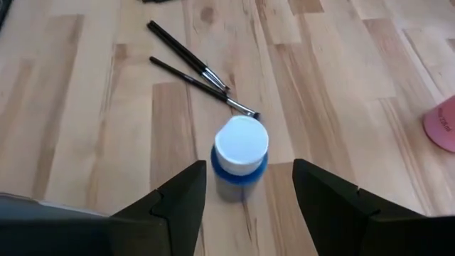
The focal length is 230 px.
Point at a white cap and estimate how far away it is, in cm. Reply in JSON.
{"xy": [242, 136], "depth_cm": 11.2}
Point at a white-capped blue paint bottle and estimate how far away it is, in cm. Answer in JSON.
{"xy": [239, 158], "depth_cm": 10.8}
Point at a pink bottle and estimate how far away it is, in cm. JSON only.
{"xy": [439, 117], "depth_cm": 21.4}
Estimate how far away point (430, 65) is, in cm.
26.5
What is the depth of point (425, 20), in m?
0.298
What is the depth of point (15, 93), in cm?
24.1
